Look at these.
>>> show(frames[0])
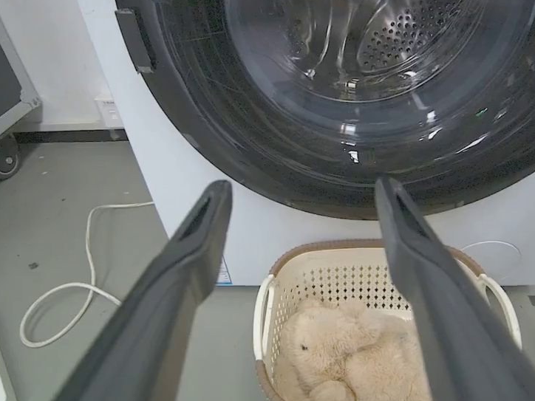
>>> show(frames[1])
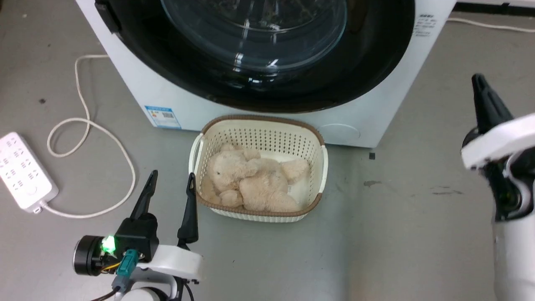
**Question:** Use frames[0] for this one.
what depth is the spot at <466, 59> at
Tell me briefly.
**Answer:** Estimated at 37.1cm.

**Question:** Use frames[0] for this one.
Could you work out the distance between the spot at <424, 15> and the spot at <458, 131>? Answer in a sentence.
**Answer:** My estimate is 13.4cm.

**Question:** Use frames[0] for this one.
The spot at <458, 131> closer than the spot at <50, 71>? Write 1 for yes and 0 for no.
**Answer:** 1

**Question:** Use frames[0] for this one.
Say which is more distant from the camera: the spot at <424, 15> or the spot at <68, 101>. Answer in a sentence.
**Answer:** The spot at <68, 101> sits farther back.

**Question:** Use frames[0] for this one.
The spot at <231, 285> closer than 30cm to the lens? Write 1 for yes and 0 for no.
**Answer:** 0

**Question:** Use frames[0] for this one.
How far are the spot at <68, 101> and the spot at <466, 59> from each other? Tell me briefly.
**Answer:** Straight line: 111.9cm.

